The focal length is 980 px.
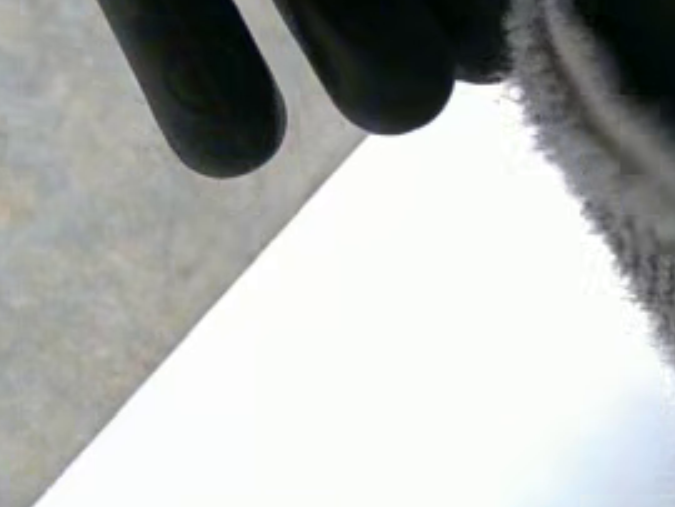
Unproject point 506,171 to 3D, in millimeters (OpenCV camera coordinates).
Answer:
(91, -44, 526)

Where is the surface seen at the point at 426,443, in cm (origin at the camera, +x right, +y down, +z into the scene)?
(4.0, 8.2, 44.0)

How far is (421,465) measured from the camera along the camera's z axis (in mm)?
434

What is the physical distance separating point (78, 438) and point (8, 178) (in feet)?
0.578

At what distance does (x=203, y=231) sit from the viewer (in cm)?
66.2

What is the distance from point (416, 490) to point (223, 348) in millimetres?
230

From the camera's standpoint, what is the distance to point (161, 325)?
67.3 cm

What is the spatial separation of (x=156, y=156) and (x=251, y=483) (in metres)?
0.223

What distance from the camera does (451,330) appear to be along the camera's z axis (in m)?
0.473

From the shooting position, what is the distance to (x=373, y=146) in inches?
25.74

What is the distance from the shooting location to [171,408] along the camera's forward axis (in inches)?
24.74

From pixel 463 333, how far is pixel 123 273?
10.64 inches

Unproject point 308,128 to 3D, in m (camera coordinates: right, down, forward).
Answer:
(-0.018, -0.084, 0.663)

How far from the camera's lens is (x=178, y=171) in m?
0.645

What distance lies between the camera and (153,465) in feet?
1.978

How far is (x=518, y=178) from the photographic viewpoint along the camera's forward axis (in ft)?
1.682
